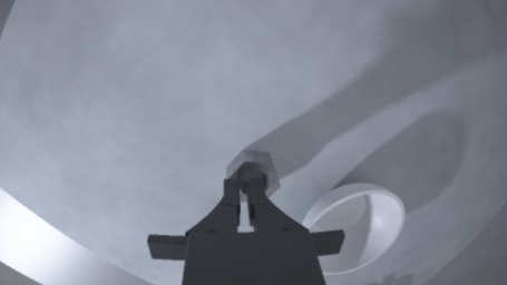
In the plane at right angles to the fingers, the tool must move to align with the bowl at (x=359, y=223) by 0.105 m right and 0.054 m down.
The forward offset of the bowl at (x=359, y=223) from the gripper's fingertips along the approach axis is 0.017 m.
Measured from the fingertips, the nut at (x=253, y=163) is 0.019 m away.
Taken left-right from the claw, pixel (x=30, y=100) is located 0.156 m left.
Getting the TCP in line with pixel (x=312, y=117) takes 0.047 m right and 0.041 m up.
